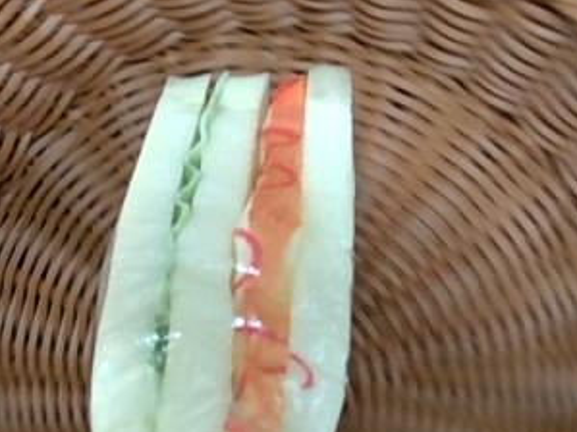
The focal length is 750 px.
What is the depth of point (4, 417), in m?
0.264
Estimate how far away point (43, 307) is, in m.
0.255
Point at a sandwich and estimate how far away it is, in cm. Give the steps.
Position in the image: (226, 355)
Opposite edges: (92, 382), (342, 401)
Size in pixels = √((342 − 92)² + (401 − 382)²) = 251 px
Physical size ≈ 4.8 cm
Depth = focal length × physical size / size in pixels = 750 × 4.8 / 251 = 14.3 cm
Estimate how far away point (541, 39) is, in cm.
19.4
